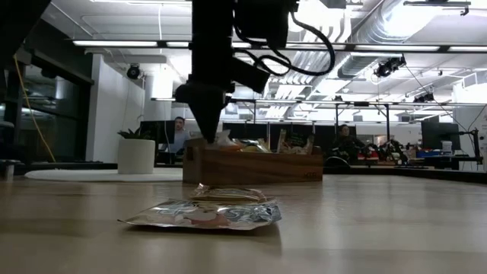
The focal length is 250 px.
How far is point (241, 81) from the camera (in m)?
0.343
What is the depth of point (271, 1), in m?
0.304
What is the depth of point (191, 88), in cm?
27.9
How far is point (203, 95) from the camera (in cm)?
28.1
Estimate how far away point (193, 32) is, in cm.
33.2
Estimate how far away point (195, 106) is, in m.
0.357
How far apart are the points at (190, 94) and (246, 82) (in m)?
0.093
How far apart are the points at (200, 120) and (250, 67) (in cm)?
10.7
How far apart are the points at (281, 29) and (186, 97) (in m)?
0.150
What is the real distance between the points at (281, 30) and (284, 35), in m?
0.009
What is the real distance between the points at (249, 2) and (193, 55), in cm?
9.8
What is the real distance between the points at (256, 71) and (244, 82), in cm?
2.2
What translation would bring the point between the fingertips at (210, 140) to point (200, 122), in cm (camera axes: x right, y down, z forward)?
-1.2, -2.7, -2.1
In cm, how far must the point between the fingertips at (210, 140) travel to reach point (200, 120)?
4.0
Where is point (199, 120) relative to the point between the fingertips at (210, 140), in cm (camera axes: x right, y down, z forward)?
-1.3, -3.0, -2.4
